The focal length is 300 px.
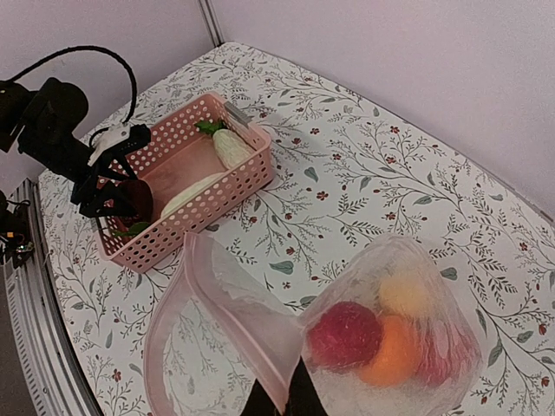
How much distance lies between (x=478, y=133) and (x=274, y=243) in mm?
379

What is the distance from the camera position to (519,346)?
10.46 inches

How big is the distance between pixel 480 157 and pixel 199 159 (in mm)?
509

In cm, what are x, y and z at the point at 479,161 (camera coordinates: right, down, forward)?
(35.4, -7.9, 43.7)

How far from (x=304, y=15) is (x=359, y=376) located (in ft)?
2.098

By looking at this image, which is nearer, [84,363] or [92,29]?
[84,363]

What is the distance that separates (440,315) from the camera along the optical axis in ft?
1.031

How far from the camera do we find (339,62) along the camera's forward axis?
556 millimetres

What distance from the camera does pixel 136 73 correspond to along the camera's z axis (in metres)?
0.738

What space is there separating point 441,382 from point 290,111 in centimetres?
52.4

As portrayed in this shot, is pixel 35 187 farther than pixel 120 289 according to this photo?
Yes

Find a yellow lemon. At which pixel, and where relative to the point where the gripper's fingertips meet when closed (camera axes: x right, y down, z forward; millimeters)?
(403,290), offset (154, 53, 243)

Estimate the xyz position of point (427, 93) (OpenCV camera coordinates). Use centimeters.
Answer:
(25.5, -19.5, 44.0)

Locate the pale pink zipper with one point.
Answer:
[201,260]

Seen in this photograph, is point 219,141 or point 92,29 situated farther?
point 92,29

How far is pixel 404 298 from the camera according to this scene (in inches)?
12.95

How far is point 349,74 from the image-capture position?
559mm

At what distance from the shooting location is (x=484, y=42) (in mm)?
295

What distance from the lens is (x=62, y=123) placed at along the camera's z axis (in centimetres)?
27.2
